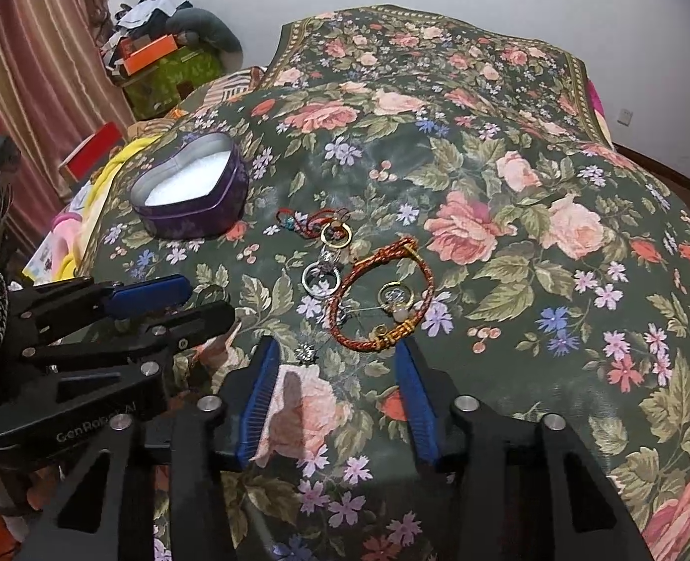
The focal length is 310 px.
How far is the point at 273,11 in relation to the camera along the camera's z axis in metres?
1.06

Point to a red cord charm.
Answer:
[312,222]

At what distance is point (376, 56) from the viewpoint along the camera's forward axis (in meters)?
0.51

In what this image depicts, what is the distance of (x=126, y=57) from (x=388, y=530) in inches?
71.77

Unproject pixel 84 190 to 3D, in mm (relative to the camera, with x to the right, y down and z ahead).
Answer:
(-714, -242, 590)

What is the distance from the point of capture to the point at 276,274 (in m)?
0.18

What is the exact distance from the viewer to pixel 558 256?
0.13m

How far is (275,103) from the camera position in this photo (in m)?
0.26

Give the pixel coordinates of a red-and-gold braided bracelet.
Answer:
(380, 298)

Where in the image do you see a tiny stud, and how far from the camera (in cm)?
(304, 352), 14.6 cm

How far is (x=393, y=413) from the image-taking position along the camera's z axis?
12.0 cm

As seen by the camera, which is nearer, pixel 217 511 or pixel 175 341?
pixel 217 511

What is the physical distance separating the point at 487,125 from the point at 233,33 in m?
1.72

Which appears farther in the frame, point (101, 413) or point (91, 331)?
point (91, 331)

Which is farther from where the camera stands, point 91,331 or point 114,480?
point 91,331

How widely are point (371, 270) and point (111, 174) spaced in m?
0.50

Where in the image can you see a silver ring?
(321,281)

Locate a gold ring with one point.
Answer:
(336, 234)

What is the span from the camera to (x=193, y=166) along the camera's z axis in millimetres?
222

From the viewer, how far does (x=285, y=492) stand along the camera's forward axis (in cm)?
10.2

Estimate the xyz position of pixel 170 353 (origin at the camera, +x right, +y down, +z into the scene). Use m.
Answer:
(-0.067, 0.029, 0.103)

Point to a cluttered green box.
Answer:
[169,70]

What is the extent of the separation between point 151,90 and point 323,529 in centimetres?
177.0
